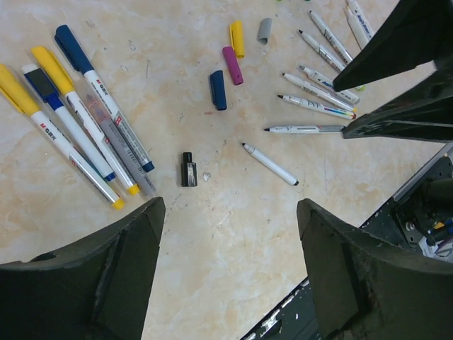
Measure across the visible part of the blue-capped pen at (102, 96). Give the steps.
Actual size ≈ 14.0 cm
Edge pixels: (58, 28), (149, 170)
Apparent size = sqrt((149 - 58)^2 + (170 - 28)^2) = 169 px
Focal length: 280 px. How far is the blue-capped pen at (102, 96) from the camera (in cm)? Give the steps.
Depth = focal length * actual size / apparent size = 280 * 14.0 / 169 = 23.2 cm
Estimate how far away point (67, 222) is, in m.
0.223
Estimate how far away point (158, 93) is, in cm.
27.1
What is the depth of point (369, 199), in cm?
39.9
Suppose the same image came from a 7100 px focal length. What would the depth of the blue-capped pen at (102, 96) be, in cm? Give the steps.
Depth = focal length * actual size / apparent size = 7100 * 14.0 / 169 = 588.2 cm
